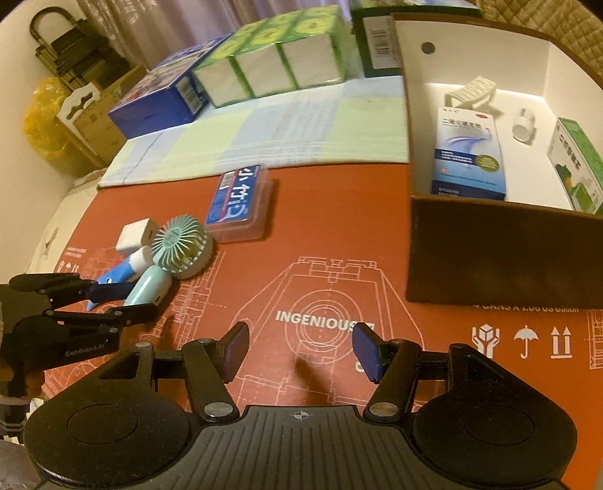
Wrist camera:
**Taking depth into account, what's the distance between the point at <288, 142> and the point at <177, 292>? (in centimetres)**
22.0

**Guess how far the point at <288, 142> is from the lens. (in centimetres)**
33.2

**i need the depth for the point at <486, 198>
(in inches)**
7.3

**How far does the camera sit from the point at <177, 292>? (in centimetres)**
27.2

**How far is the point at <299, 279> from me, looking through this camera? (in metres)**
0.240

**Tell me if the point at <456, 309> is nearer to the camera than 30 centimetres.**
Yes.

